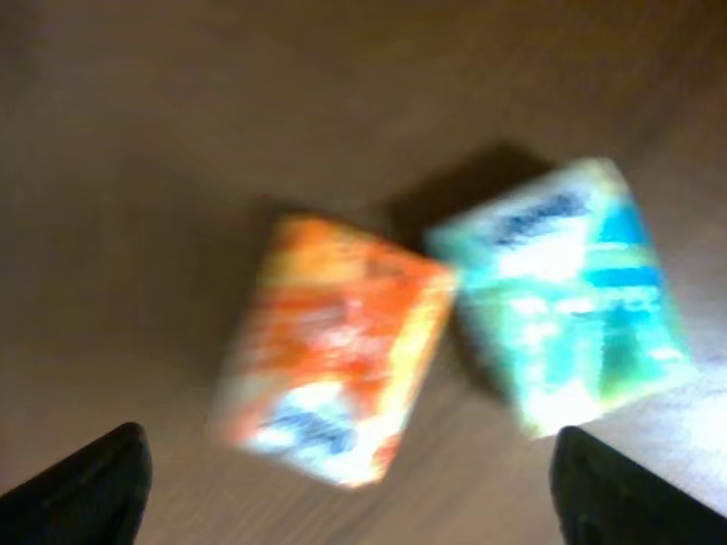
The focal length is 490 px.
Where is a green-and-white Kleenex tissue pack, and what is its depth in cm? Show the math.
Position in the image: (570, 318)
Endpoints: (517, 191), (612, 407)
Apparent size = √((612 − 517)² + (407 − 191)²) = 236 px
Actual size ≈ 7.7 cm
Distance from the camera = focal length × actual size / apparent size = 490 × 7.7 / 236 = 16.0 cm
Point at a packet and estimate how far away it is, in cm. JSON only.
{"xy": [330, 358], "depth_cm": 16.2}
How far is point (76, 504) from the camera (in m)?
0.070
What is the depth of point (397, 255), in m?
0.162
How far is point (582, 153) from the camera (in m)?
0.167
